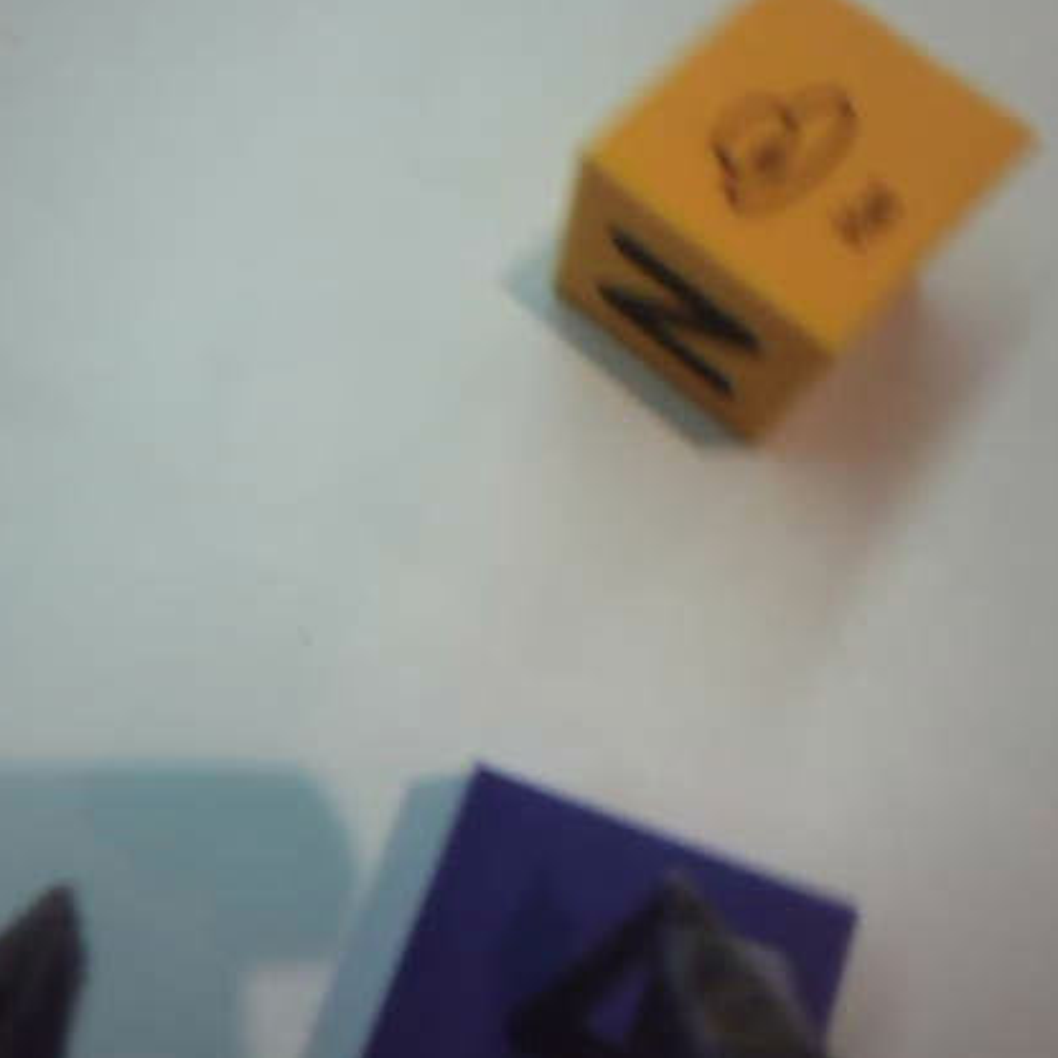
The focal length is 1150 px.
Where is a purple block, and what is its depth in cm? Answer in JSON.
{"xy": [542, 871], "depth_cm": 14.2}
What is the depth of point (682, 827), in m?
0.192
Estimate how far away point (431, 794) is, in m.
0.192
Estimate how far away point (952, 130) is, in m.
0.175
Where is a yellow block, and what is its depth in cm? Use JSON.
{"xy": [774, 189], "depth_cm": 17.1}
